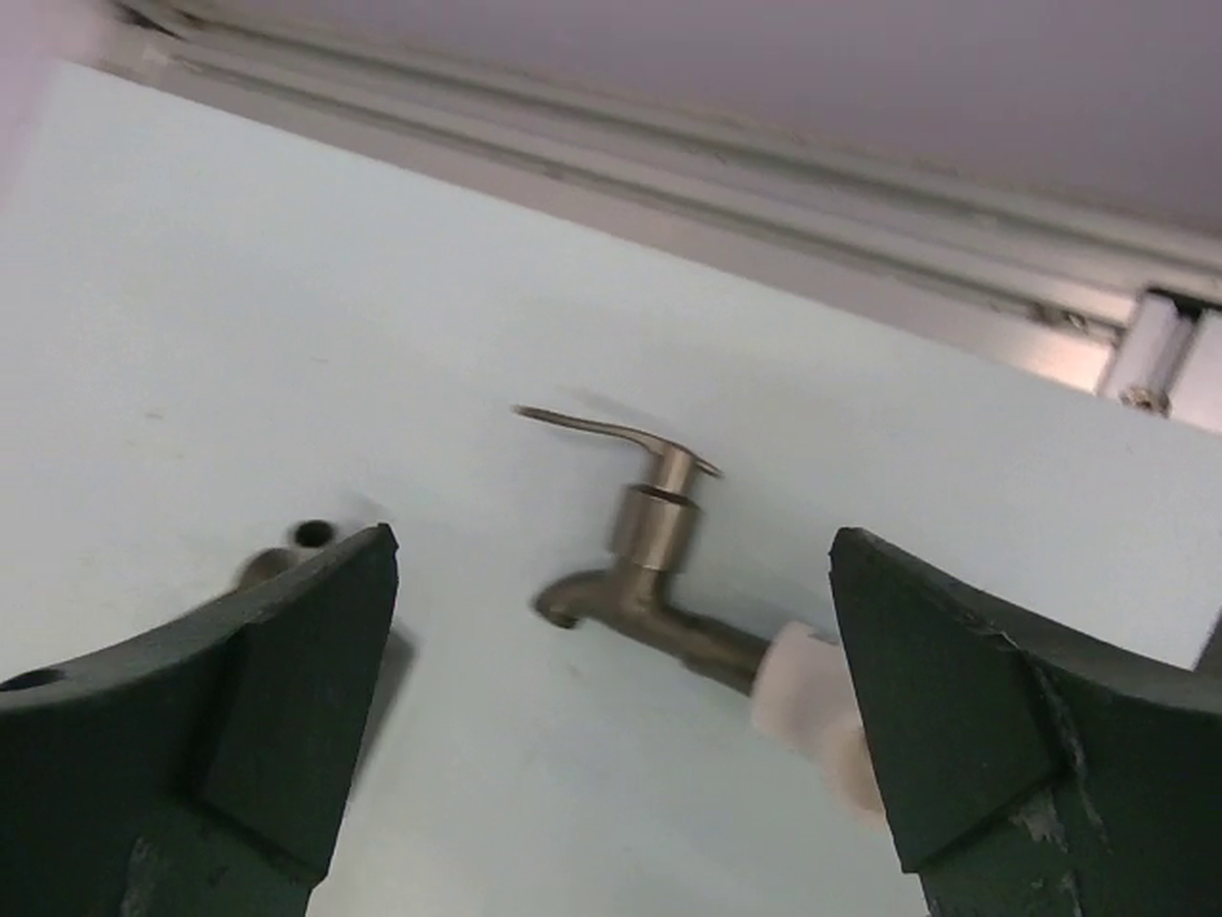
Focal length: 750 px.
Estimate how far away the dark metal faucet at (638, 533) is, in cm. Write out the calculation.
True span ≈ 6.6 cm
Opposite edges: (606, 625), (672, 442)
Span in pixels = √((672 - 606)² + (625 - 442)²) = 195 px
Depth = focal length · true span / span in pixels = 750 · 6.6 / 195 = 25.4 cm
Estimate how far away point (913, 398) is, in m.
0.246
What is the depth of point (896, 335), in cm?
25.1
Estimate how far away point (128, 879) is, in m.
0.072
